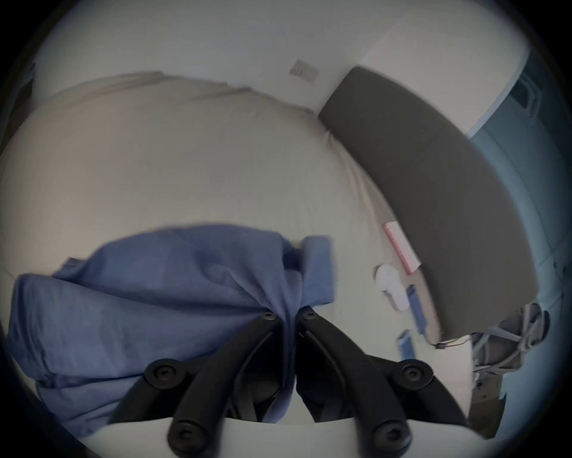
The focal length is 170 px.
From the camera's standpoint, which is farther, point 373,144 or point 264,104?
point 373,144

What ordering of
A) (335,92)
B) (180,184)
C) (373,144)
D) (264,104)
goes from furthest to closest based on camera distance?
(335,92) > (373,144) > (264,104) > (180,184)

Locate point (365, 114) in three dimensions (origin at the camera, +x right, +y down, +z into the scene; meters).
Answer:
(0.414, -0.604, 0.698)

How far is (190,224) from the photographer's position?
188 millimetres

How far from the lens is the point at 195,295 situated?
130 millimetres

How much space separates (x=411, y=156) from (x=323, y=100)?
75.7 centimetres

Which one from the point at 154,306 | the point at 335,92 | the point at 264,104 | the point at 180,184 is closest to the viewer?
the point at 154,306

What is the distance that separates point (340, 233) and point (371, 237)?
0.345ft

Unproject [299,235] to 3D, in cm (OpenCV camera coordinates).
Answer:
(2.0, 0.9, 25.9)

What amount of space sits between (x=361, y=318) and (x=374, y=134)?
0.811m

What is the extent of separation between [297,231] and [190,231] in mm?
155

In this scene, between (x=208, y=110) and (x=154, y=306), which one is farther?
(x=208, y=110)

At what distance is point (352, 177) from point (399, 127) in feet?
1.420

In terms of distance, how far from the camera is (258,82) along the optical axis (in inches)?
24.62

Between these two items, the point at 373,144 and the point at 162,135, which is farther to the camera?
the point at 373,144

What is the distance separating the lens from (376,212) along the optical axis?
43.6cm

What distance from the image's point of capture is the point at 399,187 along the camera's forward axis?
0.598 m

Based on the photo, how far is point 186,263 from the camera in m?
0.142

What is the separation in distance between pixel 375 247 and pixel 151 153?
47.5cm

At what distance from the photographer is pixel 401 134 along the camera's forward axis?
1.806 feet

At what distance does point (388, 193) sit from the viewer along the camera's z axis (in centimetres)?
64.2

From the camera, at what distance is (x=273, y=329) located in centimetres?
7.8

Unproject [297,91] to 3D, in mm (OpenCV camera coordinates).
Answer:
(69, -876, 847)
